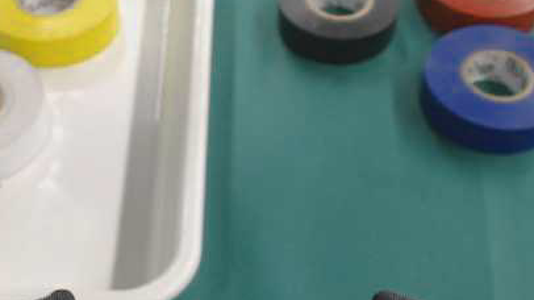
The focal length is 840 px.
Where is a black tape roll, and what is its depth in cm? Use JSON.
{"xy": [339, 12], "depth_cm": 47.6}
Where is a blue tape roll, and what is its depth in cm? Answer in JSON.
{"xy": [497, 88], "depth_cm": 44.3}
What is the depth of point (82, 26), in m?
0.45
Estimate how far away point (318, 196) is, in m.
0.41
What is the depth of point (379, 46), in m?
0.46
